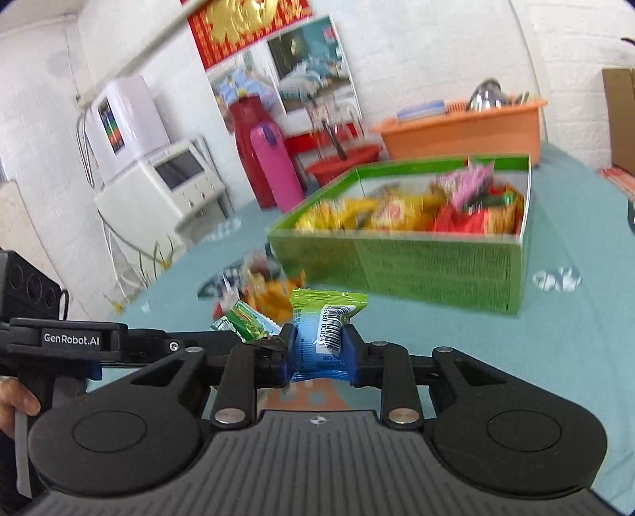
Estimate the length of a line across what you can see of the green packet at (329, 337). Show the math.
True size ≈ 4.2 cm
Edges: (329, 290), (329, 377)
Apparent size = 377 − 290 = 87 px
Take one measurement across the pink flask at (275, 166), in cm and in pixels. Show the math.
True size ≈ 5.9 cm
Edges: (264, 171), (291, 161)
Apparent size = √((291 − 264)² + (171 − 161)²) = 29 px
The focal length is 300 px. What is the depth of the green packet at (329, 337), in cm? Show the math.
Distance from the camera = focal length × true size ÷ apparent size = 300 × 4.2 ÷ 87 = 14.5 cm
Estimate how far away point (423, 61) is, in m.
0.519
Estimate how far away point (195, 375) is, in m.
0.074
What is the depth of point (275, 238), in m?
0.324
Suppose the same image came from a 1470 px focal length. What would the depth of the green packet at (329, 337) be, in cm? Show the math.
Distance from the camera = focal length × true size ÷ apparent size = 1470 × 4.2 ÷ 87 = 71.0 cm
